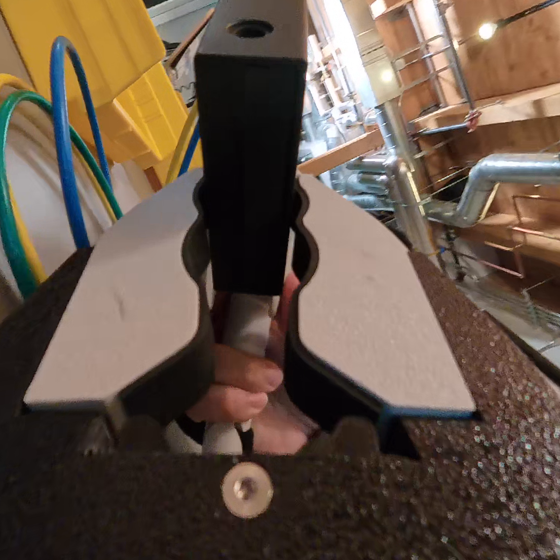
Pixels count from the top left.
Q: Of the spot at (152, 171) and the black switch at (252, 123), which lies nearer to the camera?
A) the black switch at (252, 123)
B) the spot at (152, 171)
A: A) the black switch at (252, 123)
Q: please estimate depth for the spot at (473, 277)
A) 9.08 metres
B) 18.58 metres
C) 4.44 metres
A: C) 4.44 metres
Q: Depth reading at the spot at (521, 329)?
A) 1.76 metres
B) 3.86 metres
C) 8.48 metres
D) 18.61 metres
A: B) 3.86 metres
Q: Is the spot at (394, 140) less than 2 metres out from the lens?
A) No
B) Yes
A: A) No
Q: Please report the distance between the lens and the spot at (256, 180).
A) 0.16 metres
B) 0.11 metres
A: B) 0.11 metres
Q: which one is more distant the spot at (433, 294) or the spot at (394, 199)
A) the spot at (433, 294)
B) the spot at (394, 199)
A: B) the spot at (394, 199)
